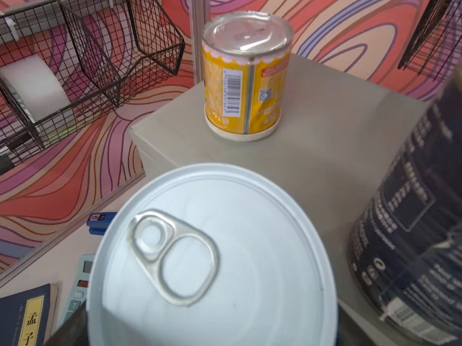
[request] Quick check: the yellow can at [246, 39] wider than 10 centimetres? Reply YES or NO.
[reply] NO
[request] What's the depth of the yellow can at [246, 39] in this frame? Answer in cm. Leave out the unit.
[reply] 18.3
